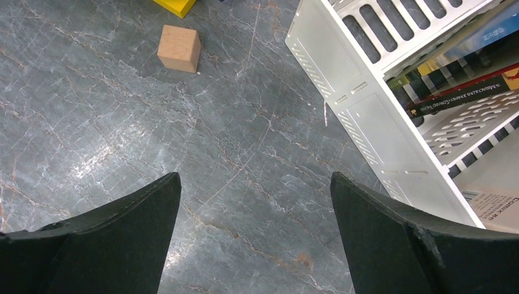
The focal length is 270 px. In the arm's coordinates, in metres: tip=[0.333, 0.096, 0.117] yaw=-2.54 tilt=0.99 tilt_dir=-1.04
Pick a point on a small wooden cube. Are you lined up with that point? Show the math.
Small wooden cube: at (179, 45)
Where the gripper would land, going straight down: (244, 176)
Gap right in the picture ≈ -0.059 m
Gap up in the picture ≈ 0.115 m
Picture right, in the arm's axes = (cos(yaw), sin(yaw)) = (cos(-2.54), sin(-2.54)) = (-0.824, -0.566)
Picture up, in the arm's axes = (-sin(yaw), cos(yaw)) = (0.566, -0.824)
Move = gap right × picture right + gap up × picture up = -0.059 × (-0.824, -0.566) + 0.115 × (0.566, -0.824) = (0.114, -0.061) m
New position = tip + move = (0.333, 0.096) + (0.114, -0.061) = (0.447, 0.035) m
Length of the move = √(0.114² + (-0.061)²) = 0.129 m
Lined up (within 0.02 m)? 0.129 ≥ 0.02, so no
